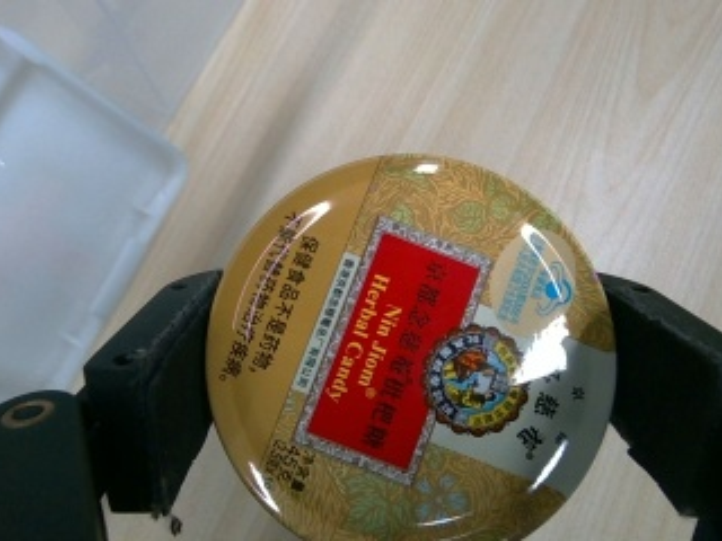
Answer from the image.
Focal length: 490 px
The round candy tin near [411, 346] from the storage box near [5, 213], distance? That's roughly 90 mm.
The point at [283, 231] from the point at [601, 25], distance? That's roughly 190 mm.
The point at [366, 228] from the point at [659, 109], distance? That's roughly 176 mm.
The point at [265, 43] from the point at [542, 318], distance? That's roughly 163 mm.
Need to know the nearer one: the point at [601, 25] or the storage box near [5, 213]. The storage box near [5, 213] sits closer.
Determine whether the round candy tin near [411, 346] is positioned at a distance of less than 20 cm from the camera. yes
